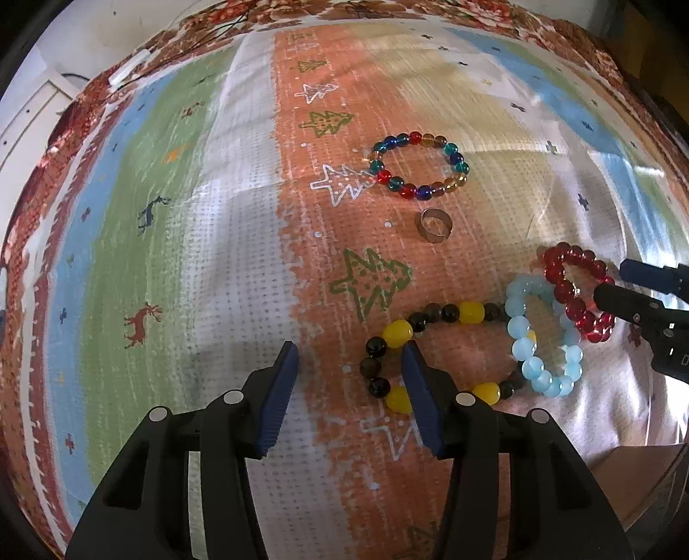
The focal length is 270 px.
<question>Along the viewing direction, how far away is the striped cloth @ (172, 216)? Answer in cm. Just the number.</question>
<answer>15.3</answer>
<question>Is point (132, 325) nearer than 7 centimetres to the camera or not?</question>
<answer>no</answer>
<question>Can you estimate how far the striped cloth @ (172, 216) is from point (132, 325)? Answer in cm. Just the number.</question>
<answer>8.0</answer>
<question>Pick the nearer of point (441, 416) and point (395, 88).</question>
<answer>point (441, 416)</answer>
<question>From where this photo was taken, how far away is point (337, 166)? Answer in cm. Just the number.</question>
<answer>16.3</answer>
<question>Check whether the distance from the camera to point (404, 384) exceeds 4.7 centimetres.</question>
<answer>yes</answer>
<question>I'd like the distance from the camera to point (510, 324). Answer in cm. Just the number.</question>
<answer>11.0</answer>
